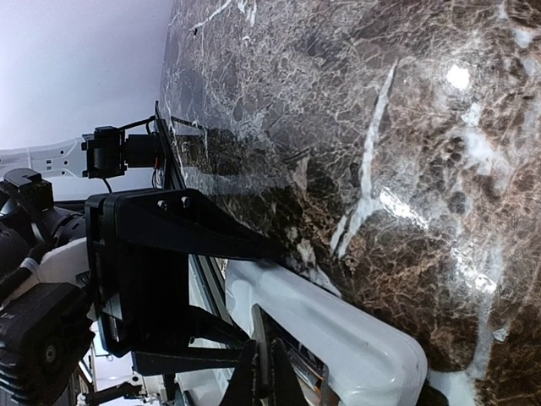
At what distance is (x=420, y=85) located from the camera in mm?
70

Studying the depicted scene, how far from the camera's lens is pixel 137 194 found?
138 millimetres

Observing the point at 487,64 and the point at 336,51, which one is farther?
the point at 336,51

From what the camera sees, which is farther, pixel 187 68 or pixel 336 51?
pixel 187 68

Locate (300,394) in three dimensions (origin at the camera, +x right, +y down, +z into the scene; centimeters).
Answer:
(0.9, 4.8, 6.1)

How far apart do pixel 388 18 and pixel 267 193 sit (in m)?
0.105

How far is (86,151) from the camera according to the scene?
40.6cm

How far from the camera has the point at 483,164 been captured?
56mm

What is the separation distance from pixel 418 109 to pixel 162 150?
0.446 m

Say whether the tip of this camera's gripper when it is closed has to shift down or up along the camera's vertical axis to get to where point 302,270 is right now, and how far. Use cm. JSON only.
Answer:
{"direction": "up", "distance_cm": 2.1}

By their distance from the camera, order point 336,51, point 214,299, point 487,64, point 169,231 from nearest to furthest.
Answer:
point 487,64 < point 336,51 < point 169,231 < point 214,299

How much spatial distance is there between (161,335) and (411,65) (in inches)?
7.15

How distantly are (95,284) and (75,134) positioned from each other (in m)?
0.635

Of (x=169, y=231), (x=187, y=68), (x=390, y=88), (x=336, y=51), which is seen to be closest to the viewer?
(x=390, y=88)

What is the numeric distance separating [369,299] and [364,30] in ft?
0.309

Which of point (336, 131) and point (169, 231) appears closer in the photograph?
point (336, 131)

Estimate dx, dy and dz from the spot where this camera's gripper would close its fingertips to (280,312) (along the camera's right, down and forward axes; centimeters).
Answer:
(0.7, -0.9, 1.6)

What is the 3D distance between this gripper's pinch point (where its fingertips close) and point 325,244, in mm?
48

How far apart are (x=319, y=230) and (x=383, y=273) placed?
36 mm

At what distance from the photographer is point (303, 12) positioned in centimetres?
11.5

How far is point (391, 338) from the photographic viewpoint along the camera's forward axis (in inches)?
2.87

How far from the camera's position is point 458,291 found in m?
0.062

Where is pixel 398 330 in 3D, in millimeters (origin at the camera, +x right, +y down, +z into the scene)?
(43, 40, 78)

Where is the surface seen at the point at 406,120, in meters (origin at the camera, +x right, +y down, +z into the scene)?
(0.042, -0.025, 0.076)

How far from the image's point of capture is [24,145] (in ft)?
1.824

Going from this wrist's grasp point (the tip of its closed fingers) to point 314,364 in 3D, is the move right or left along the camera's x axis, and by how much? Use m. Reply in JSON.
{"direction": "right", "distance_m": 0.018}

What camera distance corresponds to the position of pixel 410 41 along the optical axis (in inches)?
2.74
